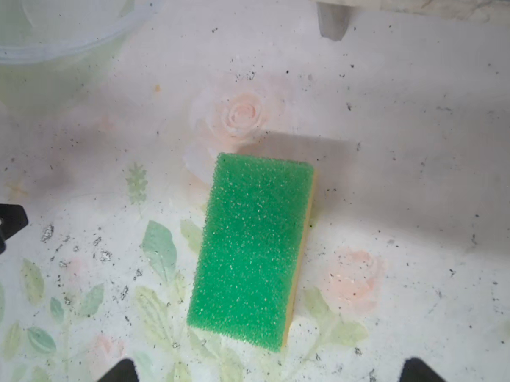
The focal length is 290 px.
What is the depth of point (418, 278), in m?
0.203
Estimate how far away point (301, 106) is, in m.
0.230
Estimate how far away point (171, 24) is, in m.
0.262
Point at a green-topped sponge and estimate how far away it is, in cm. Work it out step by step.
Pixel: (241, 306)
Edges: (203, 241), (300, 258)
Apparent size = √((300 - 203)² + (258 - 241)²) = 98 px
Real size ≈ 6.8 cm
Depth = focal length × real size / apparent size = 290 × 6.8 / 98 = 20.1 cm
